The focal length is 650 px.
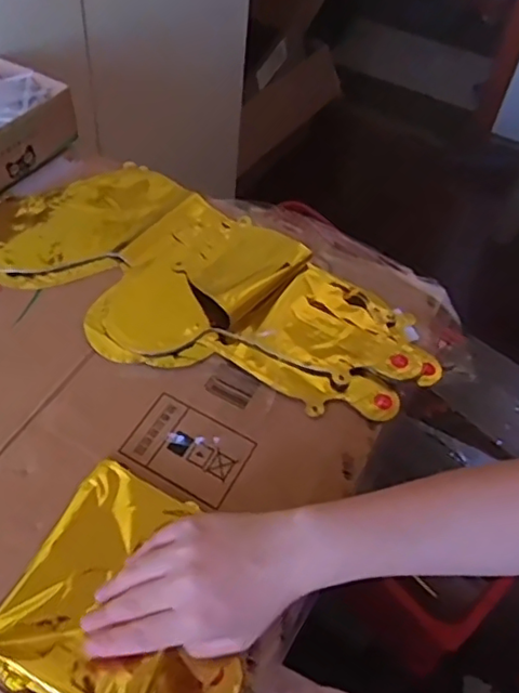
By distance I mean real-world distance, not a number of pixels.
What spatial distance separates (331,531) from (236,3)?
42.61 inches

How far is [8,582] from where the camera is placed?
44.7 cm

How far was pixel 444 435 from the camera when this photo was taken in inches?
34.71

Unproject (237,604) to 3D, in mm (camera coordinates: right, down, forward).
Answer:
(-14, 155, 407)

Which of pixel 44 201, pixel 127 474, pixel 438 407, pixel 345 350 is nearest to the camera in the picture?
pixel 127 474

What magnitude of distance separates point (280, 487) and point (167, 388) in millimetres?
125

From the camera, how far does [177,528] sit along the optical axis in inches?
17.14

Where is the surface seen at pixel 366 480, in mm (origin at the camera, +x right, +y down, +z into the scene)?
(124, 155, 792)

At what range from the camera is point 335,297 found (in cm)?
64.3

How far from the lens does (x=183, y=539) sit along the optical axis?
422 mm

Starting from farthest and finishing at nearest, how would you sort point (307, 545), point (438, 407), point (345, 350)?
point (438, 407), point (345, 350), point (307, 545)

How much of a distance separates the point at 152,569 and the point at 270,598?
0.08 m

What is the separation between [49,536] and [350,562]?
210mm

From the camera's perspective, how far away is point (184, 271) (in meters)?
0.64

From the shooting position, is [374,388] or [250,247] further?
[250,247]

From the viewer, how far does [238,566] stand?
41.1cm

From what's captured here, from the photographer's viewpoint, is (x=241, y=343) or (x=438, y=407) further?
(x=438, y=407)

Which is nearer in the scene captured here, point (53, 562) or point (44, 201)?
point (53, 562)

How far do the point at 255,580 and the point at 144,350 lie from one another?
0.772 ft

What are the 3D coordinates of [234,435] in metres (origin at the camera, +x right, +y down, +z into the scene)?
(-0.021, 0.072, 0.539)

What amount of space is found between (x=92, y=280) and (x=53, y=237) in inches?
3.04

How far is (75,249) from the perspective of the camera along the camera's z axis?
65.2 centimetres

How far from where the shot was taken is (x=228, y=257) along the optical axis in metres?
0.65
